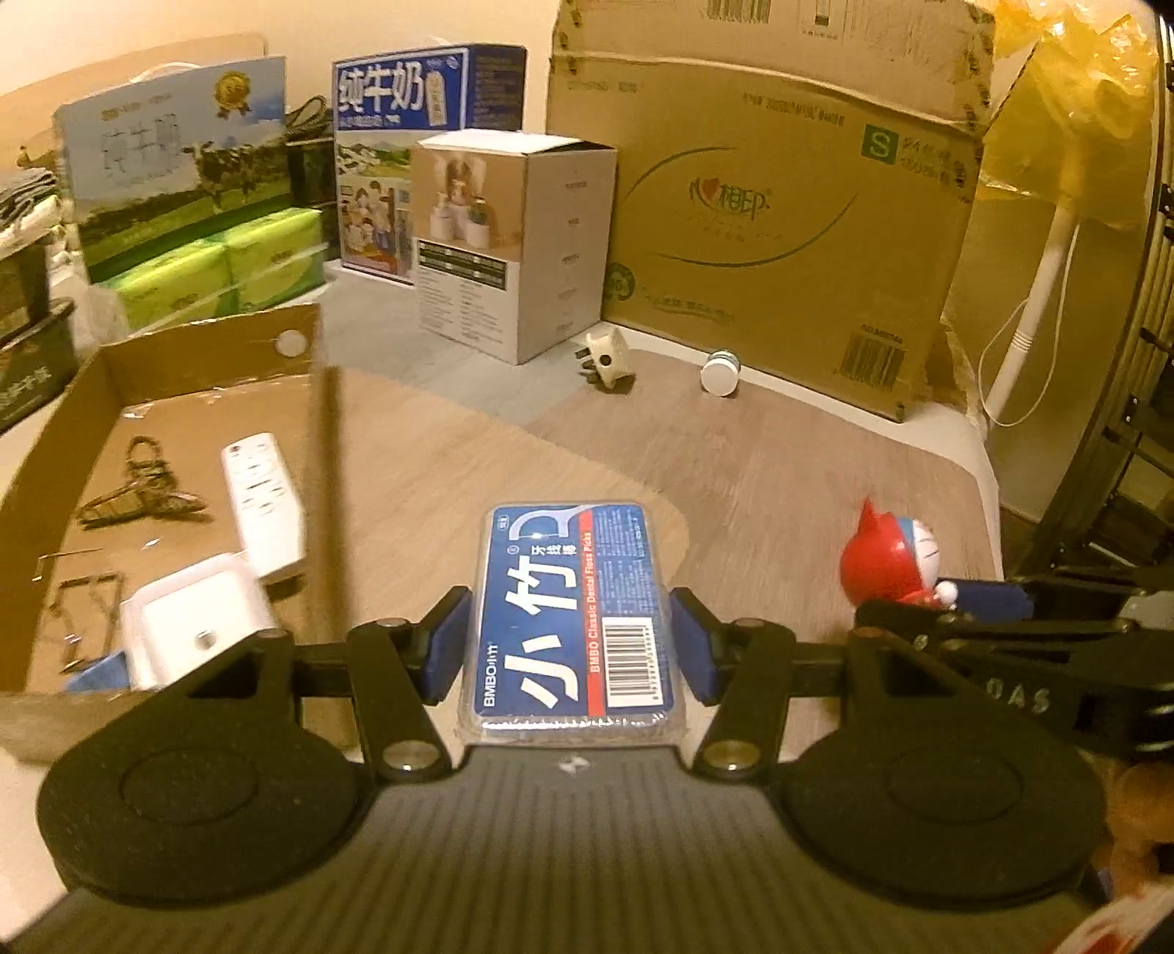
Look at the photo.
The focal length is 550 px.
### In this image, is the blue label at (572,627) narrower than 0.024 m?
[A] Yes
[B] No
[B]

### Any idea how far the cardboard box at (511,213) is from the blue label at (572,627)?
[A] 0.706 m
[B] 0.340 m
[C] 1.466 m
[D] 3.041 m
[B]

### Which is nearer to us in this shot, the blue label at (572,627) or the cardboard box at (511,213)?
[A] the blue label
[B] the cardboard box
[A]

